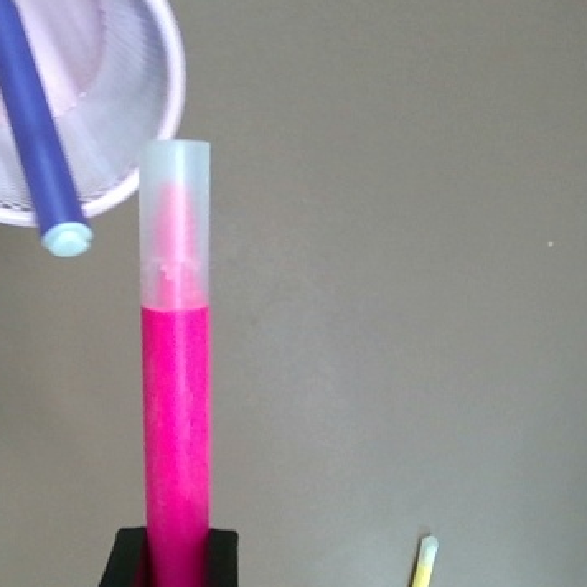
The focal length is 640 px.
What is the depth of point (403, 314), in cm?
44.6
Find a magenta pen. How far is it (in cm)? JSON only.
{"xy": [173, 169], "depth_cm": 12.4}
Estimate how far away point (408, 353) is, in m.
0.472
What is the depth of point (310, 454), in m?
0.495
